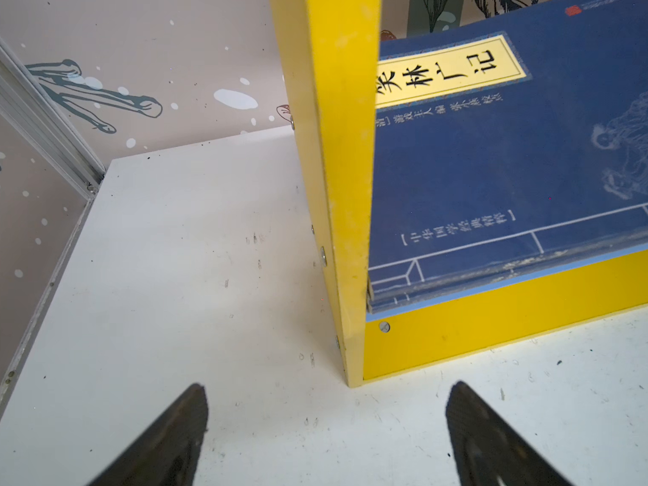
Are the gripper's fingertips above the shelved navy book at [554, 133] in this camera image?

no

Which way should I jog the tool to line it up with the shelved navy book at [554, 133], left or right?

right

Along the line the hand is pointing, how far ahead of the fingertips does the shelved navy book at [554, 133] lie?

7.7 cm

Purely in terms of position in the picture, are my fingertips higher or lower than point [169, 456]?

higher

